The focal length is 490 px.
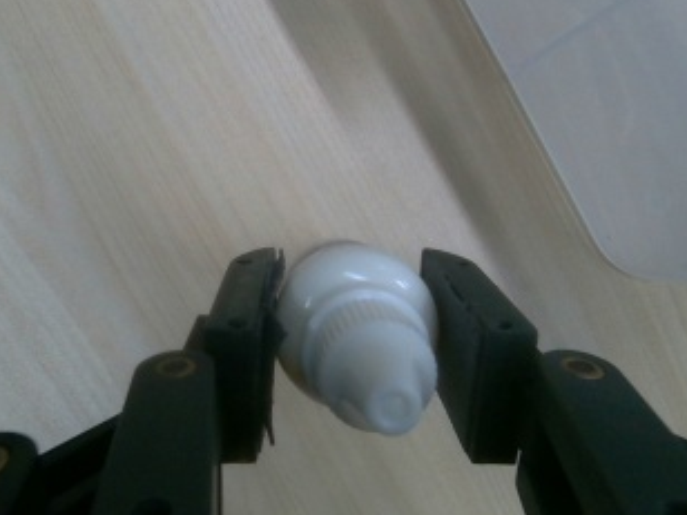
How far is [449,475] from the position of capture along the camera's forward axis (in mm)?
176

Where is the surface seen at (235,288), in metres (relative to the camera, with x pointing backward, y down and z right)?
(-0.088, 0.006, -0.020)

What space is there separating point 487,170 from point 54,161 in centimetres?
14.2

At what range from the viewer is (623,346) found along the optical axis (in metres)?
0.183

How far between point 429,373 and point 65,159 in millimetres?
133

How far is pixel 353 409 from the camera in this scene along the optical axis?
7.3 centimetres

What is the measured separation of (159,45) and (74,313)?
0.090 m

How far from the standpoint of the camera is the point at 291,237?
0.526ft

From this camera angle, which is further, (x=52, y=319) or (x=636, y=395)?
(x=52, y=319)

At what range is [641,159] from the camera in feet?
0.587

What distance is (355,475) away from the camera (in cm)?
17.0

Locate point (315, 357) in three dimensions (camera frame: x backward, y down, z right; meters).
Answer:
(-0.079, 0.016, -0.005)

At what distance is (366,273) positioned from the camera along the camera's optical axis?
0.293 feet

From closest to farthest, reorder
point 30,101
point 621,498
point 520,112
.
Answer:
1. point 621,498
2. point 30,101
3. point 520,112

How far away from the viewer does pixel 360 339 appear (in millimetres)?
75

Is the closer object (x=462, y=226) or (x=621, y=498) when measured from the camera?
(x=621, y=498)

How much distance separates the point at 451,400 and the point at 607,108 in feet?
0.453
